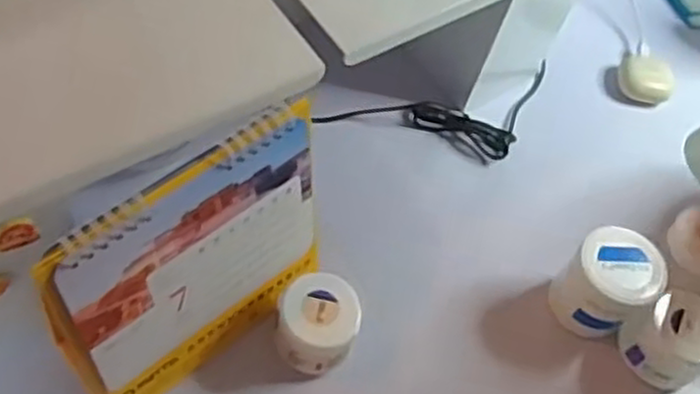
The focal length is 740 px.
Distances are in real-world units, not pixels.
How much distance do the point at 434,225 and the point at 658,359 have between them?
0.178m

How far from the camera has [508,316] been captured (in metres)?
0.536

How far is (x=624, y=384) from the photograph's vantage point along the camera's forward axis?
1.778 ft

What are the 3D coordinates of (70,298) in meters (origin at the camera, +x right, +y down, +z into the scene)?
(-0.137, 0.050, 0.356)

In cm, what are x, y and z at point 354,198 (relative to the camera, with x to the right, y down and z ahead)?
(0.3, 0.1, 59.1)

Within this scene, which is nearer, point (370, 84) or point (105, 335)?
point (105, 335)

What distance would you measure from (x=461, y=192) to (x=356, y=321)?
0.179 metres

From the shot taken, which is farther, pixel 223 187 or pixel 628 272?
pixel 628 272

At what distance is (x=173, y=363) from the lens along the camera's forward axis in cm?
46.9

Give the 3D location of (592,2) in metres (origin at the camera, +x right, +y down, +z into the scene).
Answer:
(0.222, -0.180, 0.705)

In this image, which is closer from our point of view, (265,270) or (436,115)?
(265,270)

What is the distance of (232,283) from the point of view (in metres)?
0.455

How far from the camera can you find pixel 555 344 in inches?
20.98

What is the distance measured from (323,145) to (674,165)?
0.289 metres

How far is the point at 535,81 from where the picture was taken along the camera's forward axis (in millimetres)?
665

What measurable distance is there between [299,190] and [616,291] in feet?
0.710

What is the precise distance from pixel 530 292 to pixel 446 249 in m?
0.071

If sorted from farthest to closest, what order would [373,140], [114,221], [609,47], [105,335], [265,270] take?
[609,47] > [373,140] > [265,270] > [105,335] > [114,221]

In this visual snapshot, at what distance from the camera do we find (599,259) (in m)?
0.503

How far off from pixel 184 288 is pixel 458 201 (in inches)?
10.44

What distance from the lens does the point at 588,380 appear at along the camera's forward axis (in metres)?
0.537

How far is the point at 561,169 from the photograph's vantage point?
2.042 feet

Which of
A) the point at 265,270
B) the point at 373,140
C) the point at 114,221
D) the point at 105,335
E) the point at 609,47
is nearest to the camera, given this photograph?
the point at 114,221
